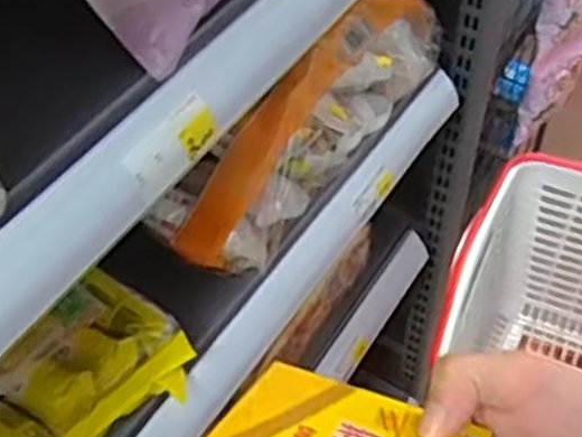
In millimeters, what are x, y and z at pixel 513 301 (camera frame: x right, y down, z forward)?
(256, 96, 1014)

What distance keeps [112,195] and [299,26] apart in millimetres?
168

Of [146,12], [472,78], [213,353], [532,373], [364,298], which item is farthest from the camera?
[364,298]

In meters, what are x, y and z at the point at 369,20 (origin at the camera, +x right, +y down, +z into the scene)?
(0.065, -0.164, 0.724)

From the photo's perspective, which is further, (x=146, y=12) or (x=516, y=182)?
(x=516, y=182)

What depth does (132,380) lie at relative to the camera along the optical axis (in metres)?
0.584

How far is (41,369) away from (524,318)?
616mm

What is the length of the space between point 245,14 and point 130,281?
0.722 feet

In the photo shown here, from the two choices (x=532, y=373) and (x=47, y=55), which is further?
(x=47, y=55)

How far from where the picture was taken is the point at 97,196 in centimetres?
43.4

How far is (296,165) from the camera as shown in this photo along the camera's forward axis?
0.685 meters

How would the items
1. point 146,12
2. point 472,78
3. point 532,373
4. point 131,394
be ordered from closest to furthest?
point 532,373 < point 146,12 < point 131,394 < point 472,78

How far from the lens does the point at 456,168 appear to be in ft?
3.180

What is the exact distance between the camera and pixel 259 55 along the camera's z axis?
0.505 meters

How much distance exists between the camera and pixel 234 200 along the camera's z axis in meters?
0.638

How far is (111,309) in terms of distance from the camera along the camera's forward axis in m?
0.597

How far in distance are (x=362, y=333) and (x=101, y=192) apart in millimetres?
572

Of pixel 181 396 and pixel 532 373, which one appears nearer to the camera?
pixel 532 373

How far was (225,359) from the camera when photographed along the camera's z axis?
650 millimetres

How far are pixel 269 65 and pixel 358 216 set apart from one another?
0.857 ft

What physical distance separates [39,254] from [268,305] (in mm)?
274

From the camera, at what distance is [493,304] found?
3.346ft

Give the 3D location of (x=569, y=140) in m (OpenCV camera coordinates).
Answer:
(0.644, -0.180, 2.008)
